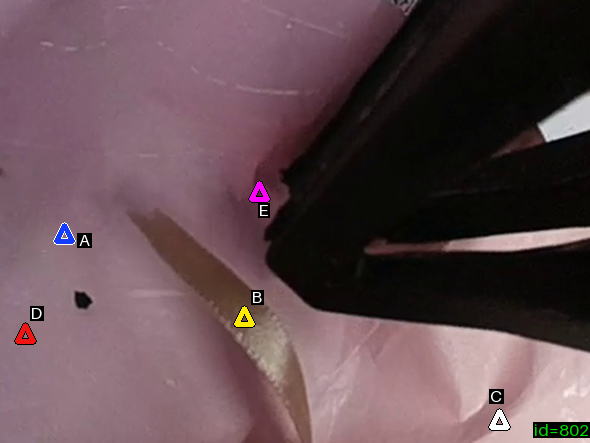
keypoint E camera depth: 102mm
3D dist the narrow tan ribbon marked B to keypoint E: 25mm
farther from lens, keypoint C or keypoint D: Keypoint C
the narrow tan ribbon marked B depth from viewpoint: 93mm
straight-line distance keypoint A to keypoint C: 99mm
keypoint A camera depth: 88mm
